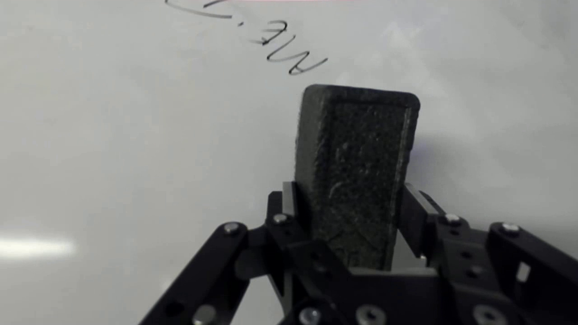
closest to lens, the black block-shaped eraser at pixel <361, 149> or the large whiteboard at pixel <135, 136>: black block-shaped eraser
the spot at pixel <78, 180> or the spot at pixel <256, 129> farther away: spot at pixel <256, 129>
viewer distance to the spot at pixel <525, 100> (cm): 32.5
nearer of the spot at pixel <322, 184> and the spot at pixel <524, 197>: spot at pixel <322, 184>
proximity winner the spot at pixel <493, 109> vs the spot at pixel <275, 194>: spot at pixel <275, 194>
spatial distance the spot at pixel <256, 129> to the black block-shaped eraser at pixel <361, 149> (cm): 9.2
real distance the large whiteboard at pixel <135, 136> to the spot at pixel <275, 194> (cm): 9.5
